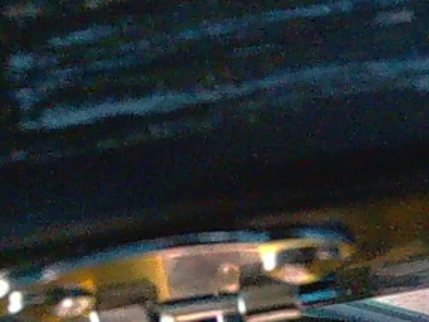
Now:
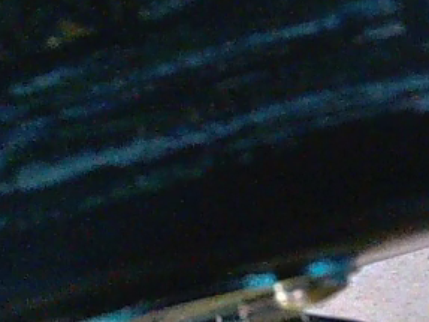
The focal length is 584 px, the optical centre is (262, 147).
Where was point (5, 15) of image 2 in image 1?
moved
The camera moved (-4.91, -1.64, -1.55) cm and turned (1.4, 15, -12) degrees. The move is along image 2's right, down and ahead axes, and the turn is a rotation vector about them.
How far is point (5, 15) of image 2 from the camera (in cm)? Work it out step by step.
Match in image 1: it moved, so can't triangulate
Depth ≈ 5.4 cm
